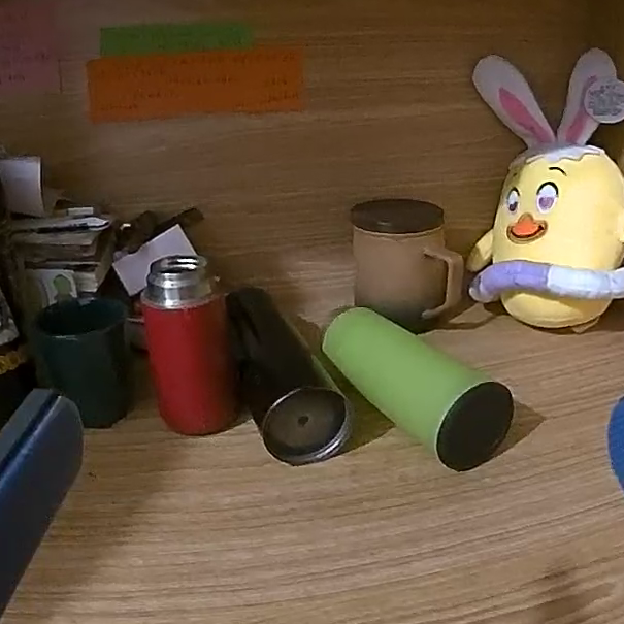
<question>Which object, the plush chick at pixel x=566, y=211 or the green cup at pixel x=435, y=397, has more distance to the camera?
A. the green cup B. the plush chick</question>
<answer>B</answer>
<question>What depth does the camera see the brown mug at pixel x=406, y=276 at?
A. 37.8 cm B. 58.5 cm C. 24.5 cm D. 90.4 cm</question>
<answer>B</answer>
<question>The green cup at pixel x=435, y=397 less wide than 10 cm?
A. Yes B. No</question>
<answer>A</answer>
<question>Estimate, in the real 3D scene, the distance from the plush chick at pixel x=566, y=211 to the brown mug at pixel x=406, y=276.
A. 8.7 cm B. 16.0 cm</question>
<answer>B</answer>
